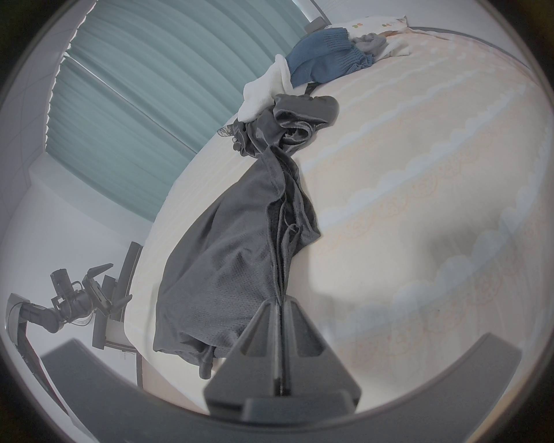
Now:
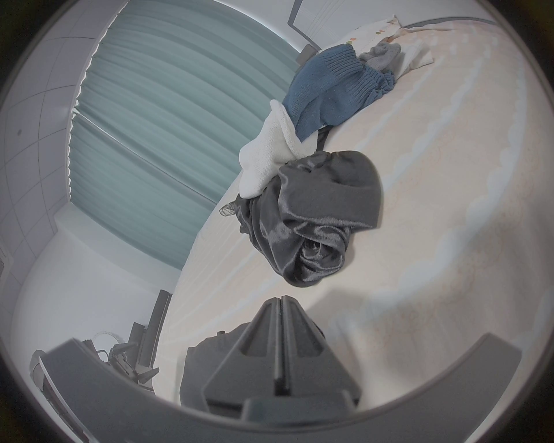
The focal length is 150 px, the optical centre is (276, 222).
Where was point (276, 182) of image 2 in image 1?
[271, 107]
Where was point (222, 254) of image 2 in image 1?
[209, 178]
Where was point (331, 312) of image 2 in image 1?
[300, 164]
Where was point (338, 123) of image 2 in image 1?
[323, 81]
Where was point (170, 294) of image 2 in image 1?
[140, 246]
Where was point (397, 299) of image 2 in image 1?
[338, 148]
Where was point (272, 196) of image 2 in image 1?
[268, 113]
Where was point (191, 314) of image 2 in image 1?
[172, 236]
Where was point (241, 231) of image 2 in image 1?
[235, 148]
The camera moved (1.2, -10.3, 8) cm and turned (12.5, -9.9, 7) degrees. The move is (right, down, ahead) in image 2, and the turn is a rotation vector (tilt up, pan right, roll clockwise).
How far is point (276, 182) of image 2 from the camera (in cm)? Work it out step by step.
In image 1: (271, 107)
Lens distortion: too large to triangulate
Estimated depth ≈ 19.8 cm
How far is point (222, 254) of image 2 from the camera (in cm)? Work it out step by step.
In image 1: (209, 178)
Lens distortion: too large to triangulate
Estimated depth ≈ 39.2 cm
